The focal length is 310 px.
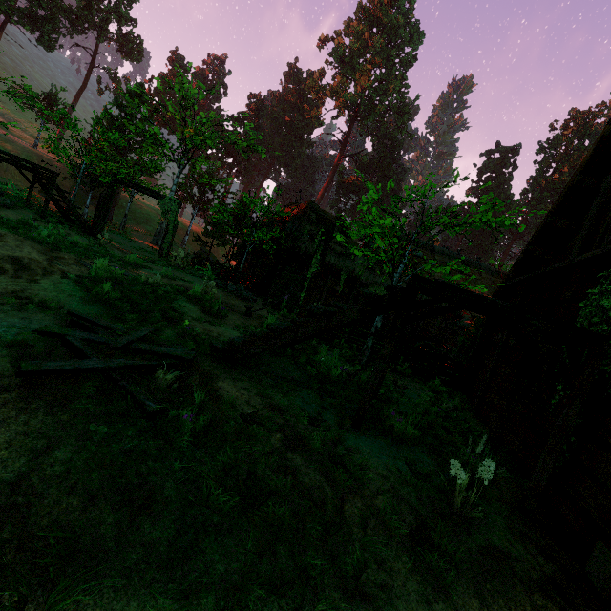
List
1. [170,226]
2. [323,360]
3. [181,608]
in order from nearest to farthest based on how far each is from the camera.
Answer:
[181,608]
[323,360]
[170,226]

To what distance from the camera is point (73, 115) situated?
70375 mm

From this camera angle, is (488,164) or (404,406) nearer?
(404,406)

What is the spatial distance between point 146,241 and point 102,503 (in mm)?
27904

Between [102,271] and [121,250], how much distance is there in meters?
10.0

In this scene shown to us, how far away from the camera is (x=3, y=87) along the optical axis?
52781 millimetres

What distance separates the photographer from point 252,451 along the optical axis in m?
2.99

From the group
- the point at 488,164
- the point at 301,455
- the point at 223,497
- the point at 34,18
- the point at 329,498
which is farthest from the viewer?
the point at 488,164

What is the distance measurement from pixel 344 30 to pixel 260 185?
29.3 metres

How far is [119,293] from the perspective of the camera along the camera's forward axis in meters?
5.93

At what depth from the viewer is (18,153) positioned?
1185 inches

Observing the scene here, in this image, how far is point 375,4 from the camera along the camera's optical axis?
4694 centimetres

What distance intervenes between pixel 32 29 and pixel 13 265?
5265cm

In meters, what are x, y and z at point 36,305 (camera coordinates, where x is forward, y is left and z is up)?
(4.71, 4.14, 0.01)

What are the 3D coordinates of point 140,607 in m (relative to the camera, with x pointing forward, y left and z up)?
(1.71, 0.92, -1.69)

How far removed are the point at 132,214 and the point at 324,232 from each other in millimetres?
35554

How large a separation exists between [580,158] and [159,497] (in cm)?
6953

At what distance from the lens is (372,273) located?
20891mm

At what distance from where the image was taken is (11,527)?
1.82 m

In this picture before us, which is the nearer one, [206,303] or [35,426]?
[35,426]

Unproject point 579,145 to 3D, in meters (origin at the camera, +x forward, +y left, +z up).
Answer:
(50.50, -45.37, 26.43)

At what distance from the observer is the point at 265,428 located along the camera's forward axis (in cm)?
339

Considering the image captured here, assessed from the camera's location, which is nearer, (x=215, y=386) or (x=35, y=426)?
(x=35, y=426)
